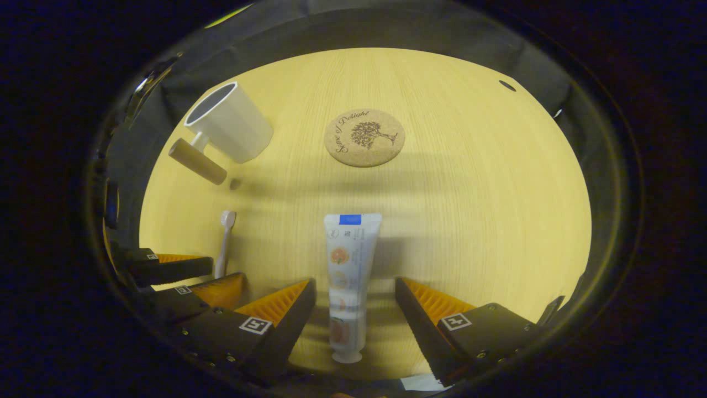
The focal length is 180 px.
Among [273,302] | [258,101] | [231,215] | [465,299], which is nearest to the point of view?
[273,302]

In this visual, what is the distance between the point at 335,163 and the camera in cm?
18.7

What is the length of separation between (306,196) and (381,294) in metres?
0.133

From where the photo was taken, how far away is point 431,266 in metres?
0.148

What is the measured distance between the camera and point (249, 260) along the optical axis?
165 mm

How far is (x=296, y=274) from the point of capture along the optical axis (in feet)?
0.515

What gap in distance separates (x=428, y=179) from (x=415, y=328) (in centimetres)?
15.5

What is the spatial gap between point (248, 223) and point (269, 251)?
4.6 centimetres

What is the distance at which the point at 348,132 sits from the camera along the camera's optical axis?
19.5 cm

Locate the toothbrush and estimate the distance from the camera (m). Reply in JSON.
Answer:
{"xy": [225, 243], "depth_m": 0.167}

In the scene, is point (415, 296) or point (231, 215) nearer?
point (415, 296)

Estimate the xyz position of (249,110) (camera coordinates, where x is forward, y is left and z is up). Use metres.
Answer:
(0.148, 0.118, 0.119)

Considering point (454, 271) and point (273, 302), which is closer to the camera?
point (273, 302)

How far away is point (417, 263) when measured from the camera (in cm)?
15.0

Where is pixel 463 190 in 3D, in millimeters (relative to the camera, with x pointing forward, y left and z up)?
(164, -117, 16)

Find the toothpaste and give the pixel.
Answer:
[348, 271]

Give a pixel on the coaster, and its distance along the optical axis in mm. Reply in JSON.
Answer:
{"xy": [364, 137], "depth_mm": 192}

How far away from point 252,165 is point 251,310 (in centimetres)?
19.2

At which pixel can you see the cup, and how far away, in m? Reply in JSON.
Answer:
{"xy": [232, 121], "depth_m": 0.133}

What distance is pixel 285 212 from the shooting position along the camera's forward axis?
0.176m

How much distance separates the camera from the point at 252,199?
185 mm
